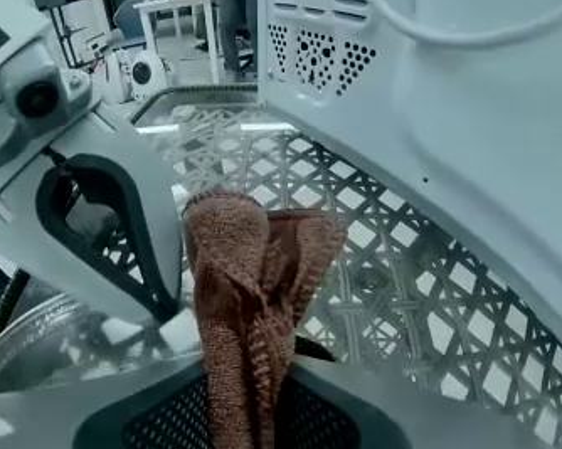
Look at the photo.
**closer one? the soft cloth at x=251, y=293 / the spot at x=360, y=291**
soft cloth at x=251, y=293

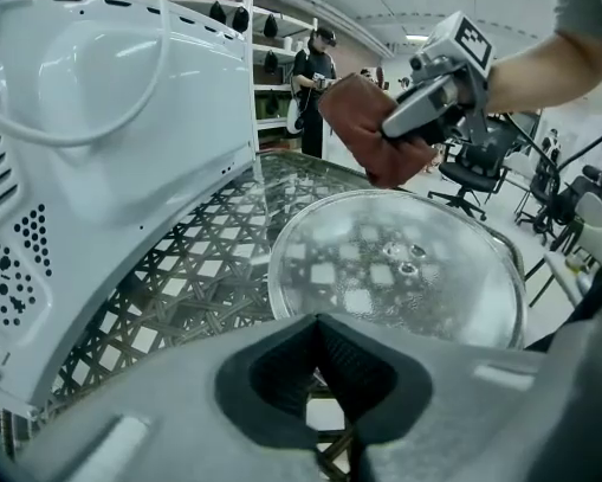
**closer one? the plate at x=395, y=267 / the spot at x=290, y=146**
plate at x=395, y=267

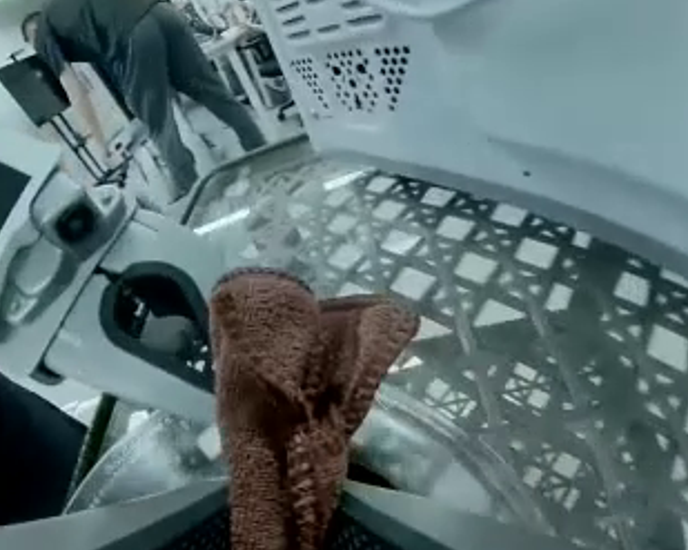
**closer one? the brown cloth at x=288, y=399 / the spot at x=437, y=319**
brown cloth at x=288, y=399

